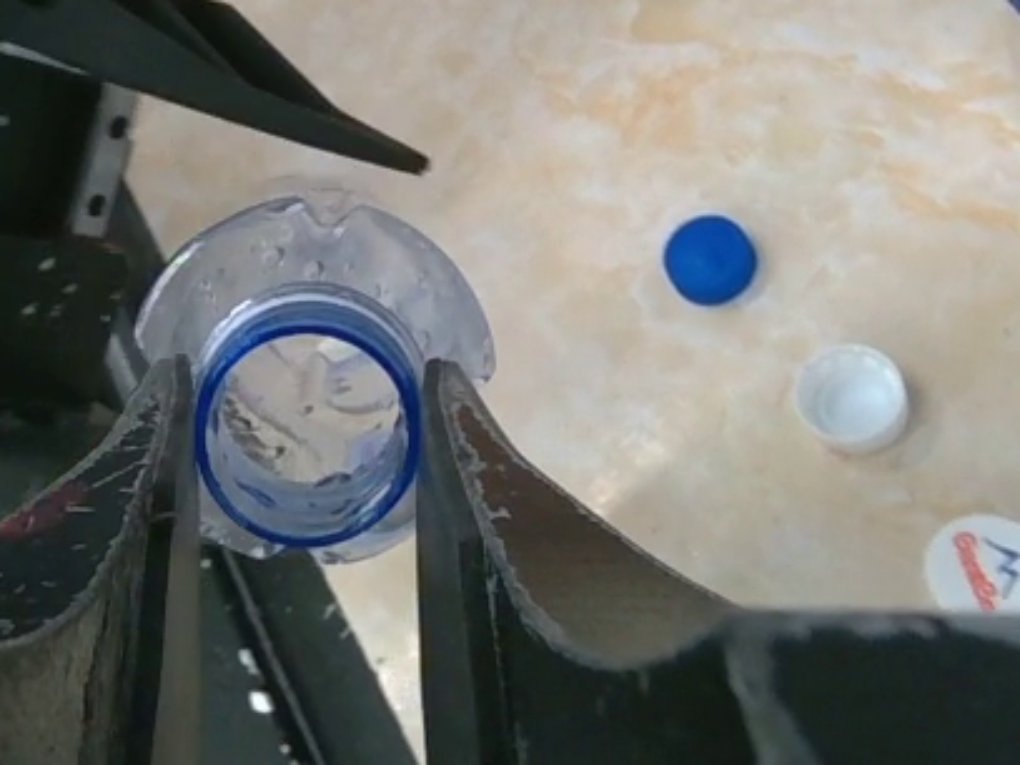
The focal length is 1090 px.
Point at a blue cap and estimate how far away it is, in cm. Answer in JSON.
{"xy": [707, 259], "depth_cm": 36.8}
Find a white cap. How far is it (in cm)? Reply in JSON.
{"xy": [988, 560], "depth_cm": 29.0}
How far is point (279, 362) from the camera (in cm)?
14.3
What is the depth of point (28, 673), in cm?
4.6
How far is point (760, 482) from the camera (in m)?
0.337
